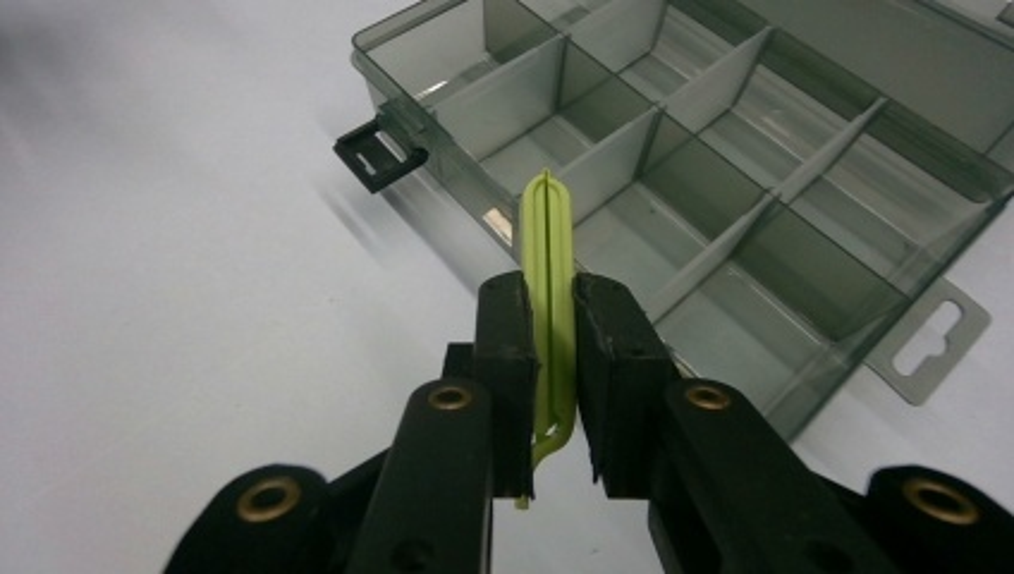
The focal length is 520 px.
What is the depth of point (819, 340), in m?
0.183
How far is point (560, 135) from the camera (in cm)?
22.5
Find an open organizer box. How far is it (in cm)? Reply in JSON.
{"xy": [718, 180], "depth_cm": 17.5}
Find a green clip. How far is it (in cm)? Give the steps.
Position in the image: (548, 257)
Edges: (543, 171), (557, 450)
Size in pixels = √((557 - 543)² + (450 - 171)²) = 279 px
True size ≈ 4.7 cm
Distance from the camera = focal length × true size / size in pixels = 520 × 4.7 / 279 = 8.8 cm
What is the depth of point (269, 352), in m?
0.182
